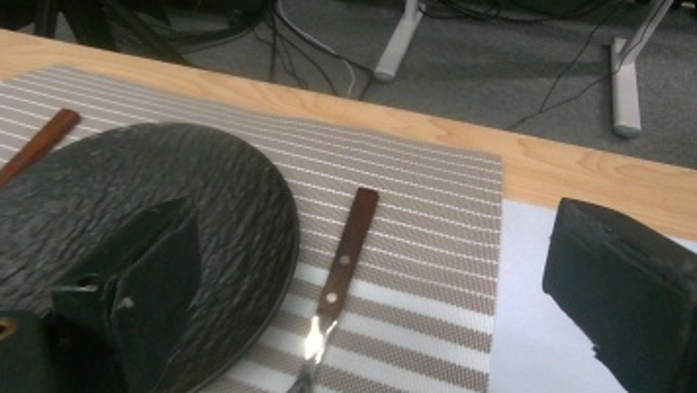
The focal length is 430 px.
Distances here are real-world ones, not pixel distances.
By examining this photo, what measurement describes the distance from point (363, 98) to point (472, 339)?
3.910ft

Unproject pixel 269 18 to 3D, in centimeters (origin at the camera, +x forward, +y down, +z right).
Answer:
(165.3, -69.8, -31.2)

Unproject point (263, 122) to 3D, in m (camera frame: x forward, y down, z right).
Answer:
(0.374, -0.066, -0.076)

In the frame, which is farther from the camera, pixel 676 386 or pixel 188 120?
pixel 188 120

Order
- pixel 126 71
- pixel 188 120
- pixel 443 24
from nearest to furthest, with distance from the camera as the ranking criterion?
pixel 188 120, pixel 126 71, pixel 443 24

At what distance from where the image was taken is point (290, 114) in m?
0.39

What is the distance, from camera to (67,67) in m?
0.42

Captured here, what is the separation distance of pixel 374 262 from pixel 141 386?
21.6 cm

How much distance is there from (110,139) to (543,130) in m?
1.27

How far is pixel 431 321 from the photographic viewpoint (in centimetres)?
25.3

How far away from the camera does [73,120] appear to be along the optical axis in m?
0.34

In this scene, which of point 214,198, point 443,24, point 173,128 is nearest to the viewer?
point 214,198

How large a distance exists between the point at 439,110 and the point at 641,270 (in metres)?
1.33

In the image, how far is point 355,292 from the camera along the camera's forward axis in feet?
0.86

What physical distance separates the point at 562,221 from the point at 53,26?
1.58 metres

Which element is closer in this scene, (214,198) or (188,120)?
(214,198)

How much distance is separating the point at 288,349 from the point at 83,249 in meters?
0.15

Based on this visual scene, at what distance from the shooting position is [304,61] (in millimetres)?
1488

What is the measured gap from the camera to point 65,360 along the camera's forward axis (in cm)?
6.2

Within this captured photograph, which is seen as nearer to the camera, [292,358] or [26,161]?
[292,358]

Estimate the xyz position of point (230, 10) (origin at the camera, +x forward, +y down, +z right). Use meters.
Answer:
(1.533, -0.680, -0.434)

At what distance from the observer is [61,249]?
0.859ft

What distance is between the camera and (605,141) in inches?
50.58
